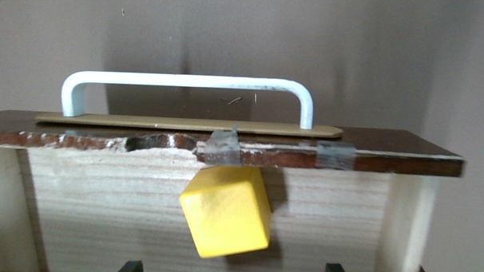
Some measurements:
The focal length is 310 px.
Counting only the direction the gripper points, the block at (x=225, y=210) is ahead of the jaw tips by 1.6 in.
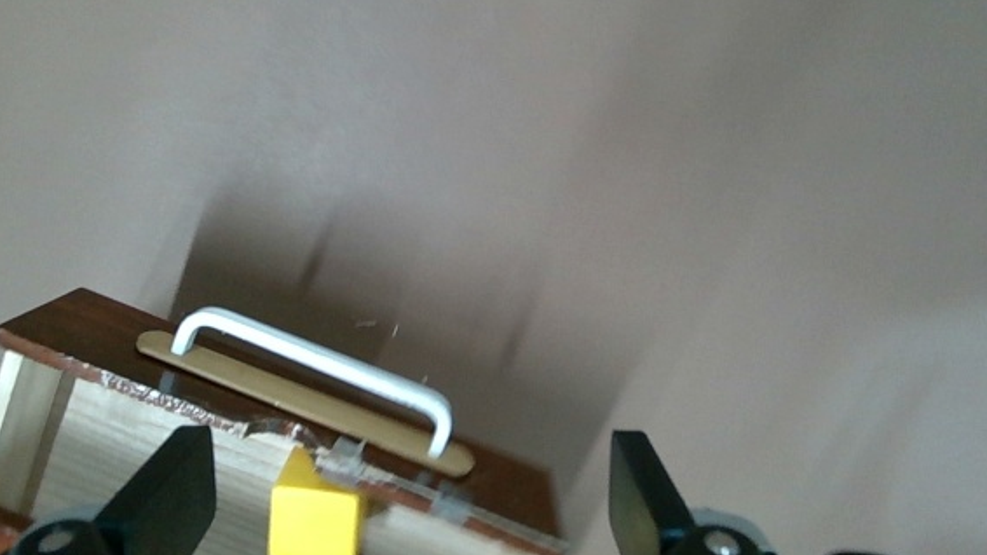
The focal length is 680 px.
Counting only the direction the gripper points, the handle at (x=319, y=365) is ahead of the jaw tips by 8.5 in.
